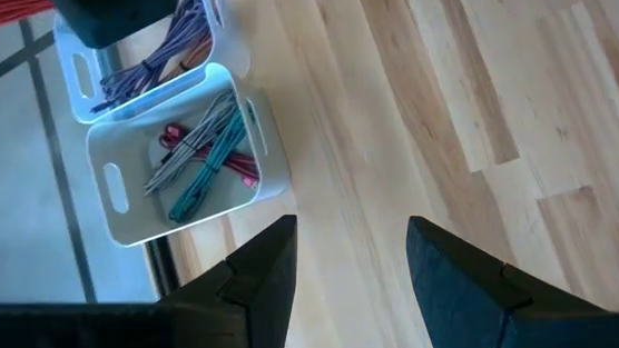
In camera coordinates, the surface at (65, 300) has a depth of 179.4 centimetres.
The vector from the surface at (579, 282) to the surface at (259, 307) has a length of 34.6 centimetres.
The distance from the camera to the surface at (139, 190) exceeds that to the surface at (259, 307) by 37.6 centimetres.
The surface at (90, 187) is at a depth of 173.2 centimetres.
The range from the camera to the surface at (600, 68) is 29.5 centimetres.
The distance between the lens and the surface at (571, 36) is 30.2 centimetres.
